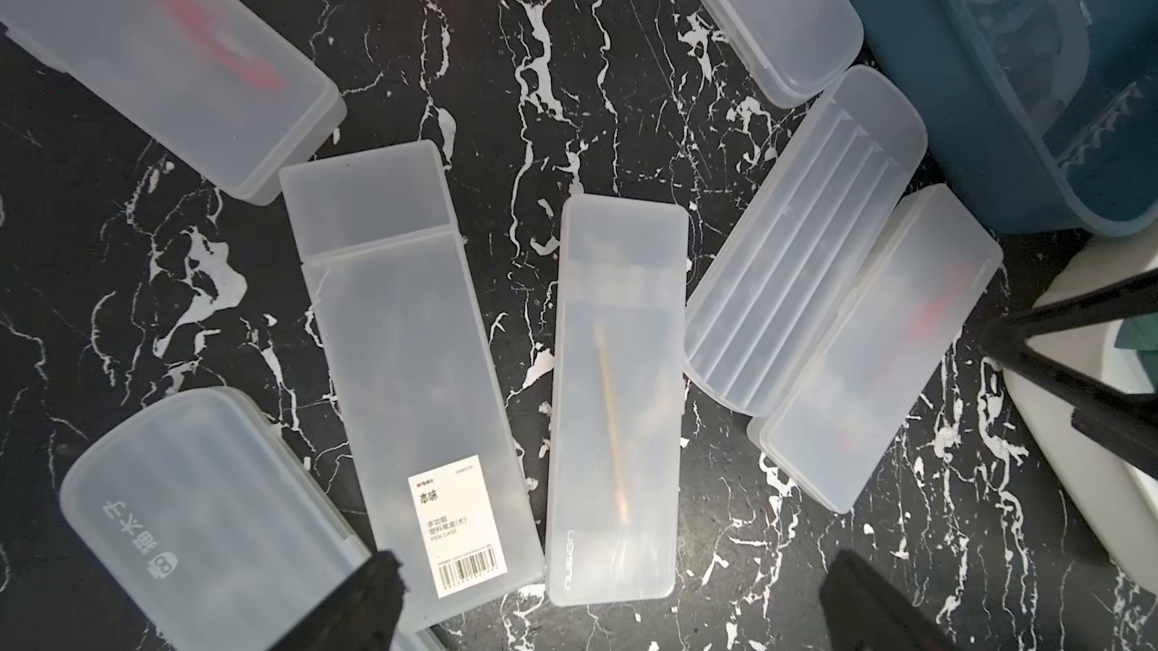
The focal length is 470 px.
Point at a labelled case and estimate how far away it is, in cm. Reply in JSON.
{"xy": [414, 376], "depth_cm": 21.9}
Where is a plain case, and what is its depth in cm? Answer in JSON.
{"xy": [619, 398], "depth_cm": 24.8}
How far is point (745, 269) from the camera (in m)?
0.276
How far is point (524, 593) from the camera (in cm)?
25.0
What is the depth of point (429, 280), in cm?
22.2
